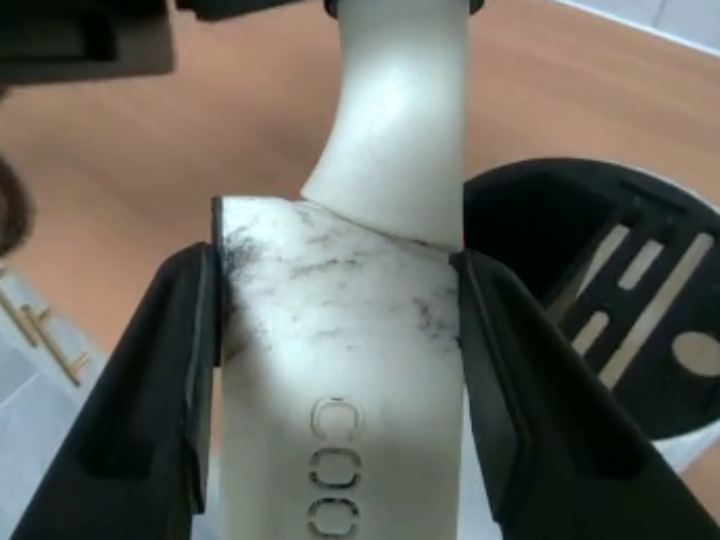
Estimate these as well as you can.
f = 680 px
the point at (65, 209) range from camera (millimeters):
627
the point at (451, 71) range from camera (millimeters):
126
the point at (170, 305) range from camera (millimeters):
106
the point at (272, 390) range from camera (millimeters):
119
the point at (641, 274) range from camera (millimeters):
308
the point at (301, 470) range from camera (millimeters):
121
